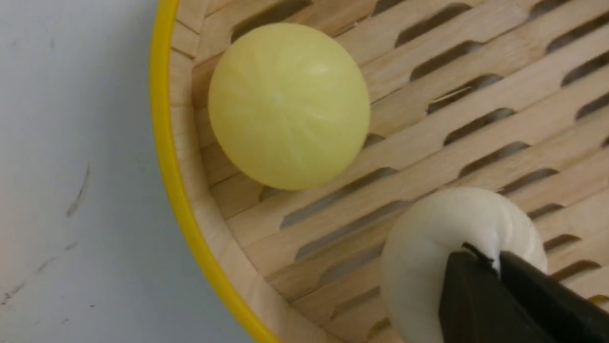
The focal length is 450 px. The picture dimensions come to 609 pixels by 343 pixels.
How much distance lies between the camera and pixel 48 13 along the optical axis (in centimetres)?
20.0

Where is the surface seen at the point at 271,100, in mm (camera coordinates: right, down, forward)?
(-10, -22, 142)

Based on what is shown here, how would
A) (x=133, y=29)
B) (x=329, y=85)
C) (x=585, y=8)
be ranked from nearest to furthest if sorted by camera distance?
1. (x=329, y=85)
2. (x=585, y=8)
3. (x=133, y=29)

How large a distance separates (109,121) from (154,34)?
74mm

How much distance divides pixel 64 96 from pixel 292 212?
11.5 cm

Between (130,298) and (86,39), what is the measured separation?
119mm

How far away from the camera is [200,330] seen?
215 mm

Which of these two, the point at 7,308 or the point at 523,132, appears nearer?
the point at 523,132

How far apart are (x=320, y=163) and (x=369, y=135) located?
3.9 cm

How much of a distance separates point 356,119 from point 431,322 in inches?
2.64

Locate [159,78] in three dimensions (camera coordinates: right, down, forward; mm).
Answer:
(-46, -30, 145)

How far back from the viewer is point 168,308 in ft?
0.702

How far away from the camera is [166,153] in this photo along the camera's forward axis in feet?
0.477

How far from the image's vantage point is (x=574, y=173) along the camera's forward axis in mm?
180

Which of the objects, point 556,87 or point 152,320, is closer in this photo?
point 556,87

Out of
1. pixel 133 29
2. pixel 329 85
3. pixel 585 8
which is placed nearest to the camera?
pixel 329 85

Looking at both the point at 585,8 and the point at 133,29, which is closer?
the point at 585,8

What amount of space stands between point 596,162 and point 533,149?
24 millimetres

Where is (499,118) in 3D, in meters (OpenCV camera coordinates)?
(0.078, -0.021, 0.182)

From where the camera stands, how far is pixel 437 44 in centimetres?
17.9

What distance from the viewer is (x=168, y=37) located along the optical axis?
147 millimetres

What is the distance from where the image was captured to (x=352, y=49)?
180 mm

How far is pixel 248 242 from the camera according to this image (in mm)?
188
